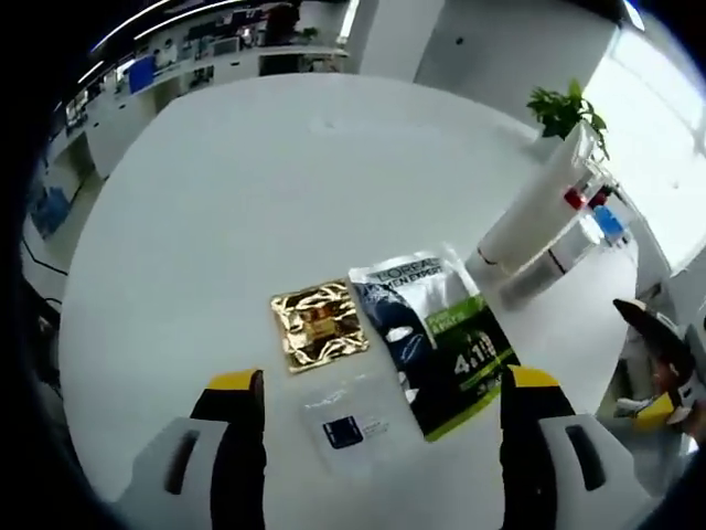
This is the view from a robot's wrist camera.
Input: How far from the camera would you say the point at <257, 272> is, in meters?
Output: Its depth is about 0.183 meters.
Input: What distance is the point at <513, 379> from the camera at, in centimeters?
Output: That's 8.1 centimeters.
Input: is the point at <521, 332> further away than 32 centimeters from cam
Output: No
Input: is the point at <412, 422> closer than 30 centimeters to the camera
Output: Yes
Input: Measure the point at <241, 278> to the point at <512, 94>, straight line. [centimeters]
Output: approx 280.8 centimeters
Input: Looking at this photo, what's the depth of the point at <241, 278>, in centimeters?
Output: It's roughly 17.6 centimeters from the lens.
